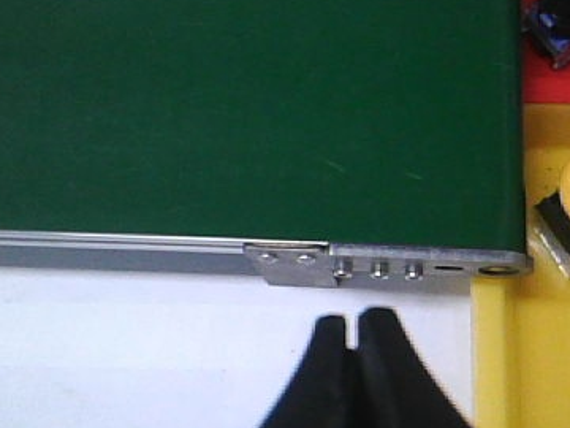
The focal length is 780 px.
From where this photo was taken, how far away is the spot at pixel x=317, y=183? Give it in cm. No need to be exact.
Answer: 31 cm
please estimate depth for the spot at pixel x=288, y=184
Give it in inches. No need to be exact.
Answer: 12 in
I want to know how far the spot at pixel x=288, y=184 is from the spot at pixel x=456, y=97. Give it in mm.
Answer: 78 mm
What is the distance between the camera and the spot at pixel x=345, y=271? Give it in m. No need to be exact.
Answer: 0.32 m
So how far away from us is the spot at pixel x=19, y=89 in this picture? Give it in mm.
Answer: 339 mm
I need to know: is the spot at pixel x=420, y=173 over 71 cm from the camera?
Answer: no
